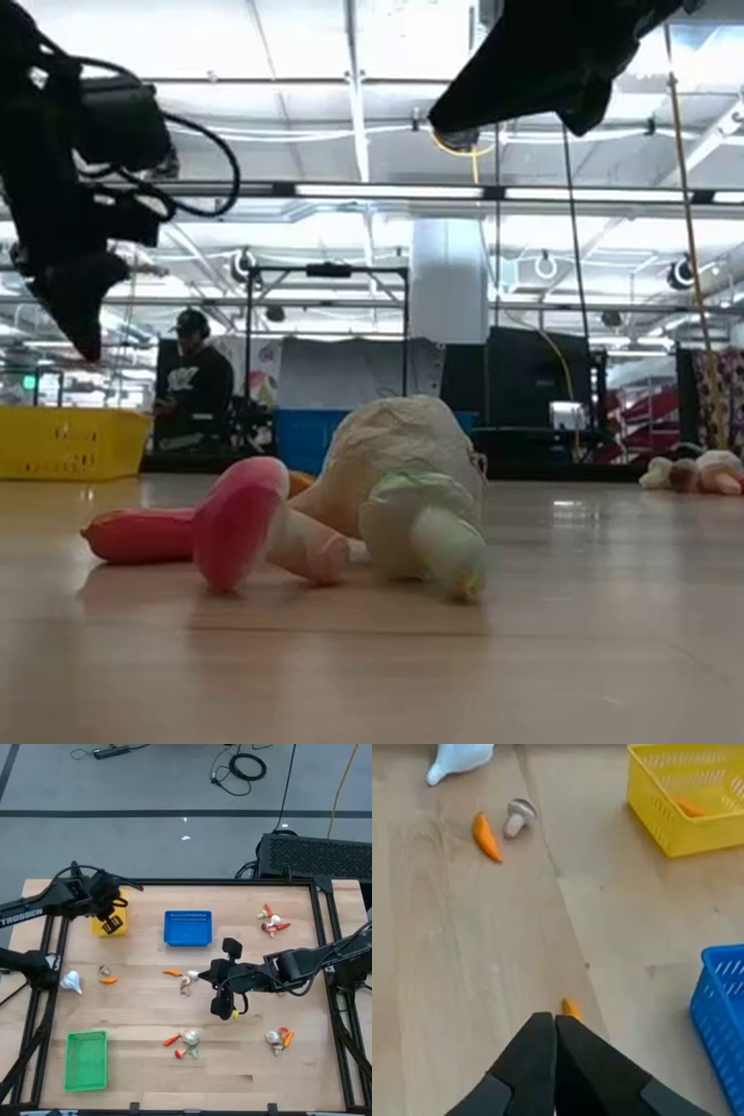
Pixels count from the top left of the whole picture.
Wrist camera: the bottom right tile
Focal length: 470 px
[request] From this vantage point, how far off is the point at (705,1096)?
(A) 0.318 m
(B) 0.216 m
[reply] (A) 0.318 m
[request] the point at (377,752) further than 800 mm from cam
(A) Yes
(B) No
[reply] (B) No
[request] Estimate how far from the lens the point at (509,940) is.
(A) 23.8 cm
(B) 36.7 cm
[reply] (B) 36.7 cm
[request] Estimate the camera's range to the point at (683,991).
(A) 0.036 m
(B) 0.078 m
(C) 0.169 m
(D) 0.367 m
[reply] (D) 0.367 m
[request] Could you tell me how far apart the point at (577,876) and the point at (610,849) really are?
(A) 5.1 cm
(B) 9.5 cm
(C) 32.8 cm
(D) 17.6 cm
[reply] (A) 5.1 cm
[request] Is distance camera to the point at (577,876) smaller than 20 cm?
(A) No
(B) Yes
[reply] (A) No
